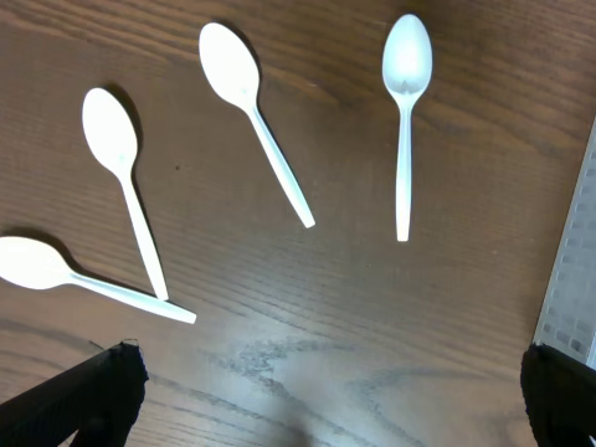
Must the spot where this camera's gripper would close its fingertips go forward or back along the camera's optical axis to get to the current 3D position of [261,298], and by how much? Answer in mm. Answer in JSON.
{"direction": "forward", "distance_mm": 228}

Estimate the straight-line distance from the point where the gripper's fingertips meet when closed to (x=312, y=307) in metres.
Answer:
0.227

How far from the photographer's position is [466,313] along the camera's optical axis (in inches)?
12.17

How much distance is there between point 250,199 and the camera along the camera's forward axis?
32.0 centimetres

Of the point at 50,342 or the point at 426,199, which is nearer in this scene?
the point at 426,199

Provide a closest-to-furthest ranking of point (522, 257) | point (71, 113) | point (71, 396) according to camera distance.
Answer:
point (71, 396) → point (522, 257) → point (71, 113)

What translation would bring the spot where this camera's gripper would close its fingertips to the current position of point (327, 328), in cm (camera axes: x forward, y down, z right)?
(22.4, 4.9, 1.7)

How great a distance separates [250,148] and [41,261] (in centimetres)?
18.5

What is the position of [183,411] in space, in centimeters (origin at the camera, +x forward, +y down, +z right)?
(33.2, 15.2, -9.2)

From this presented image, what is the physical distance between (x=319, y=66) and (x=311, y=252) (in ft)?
0.475

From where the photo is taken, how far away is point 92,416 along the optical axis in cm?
8.1

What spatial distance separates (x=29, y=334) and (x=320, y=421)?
246 millimetres

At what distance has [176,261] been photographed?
0.327 meters

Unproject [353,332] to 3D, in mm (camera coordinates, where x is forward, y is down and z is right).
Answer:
(317, 86, 44)

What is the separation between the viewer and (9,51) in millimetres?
333

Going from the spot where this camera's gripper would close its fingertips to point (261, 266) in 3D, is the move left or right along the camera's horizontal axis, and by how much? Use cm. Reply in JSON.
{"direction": "left", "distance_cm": 3.5}

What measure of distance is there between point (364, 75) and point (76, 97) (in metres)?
0.227

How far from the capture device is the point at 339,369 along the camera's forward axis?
0.320 metres

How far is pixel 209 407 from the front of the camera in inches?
12.98

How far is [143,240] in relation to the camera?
12.87 inches

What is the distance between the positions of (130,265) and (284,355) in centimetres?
14.2

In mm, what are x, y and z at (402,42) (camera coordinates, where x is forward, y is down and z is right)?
(295, -135, 79)

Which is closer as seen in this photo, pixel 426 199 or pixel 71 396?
pixel 71 396

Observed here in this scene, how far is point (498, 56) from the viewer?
0.300 m

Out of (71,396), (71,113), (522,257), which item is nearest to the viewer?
(71,396)

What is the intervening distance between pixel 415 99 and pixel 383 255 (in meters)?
0.122
